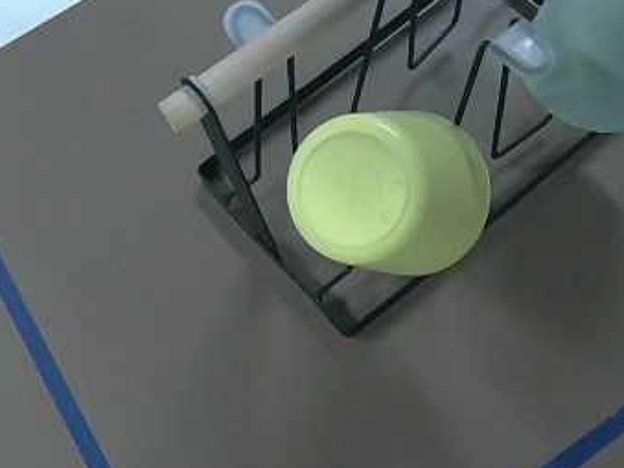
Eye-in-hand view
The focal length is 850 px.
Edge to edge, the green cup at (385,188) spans 0.063 meters.
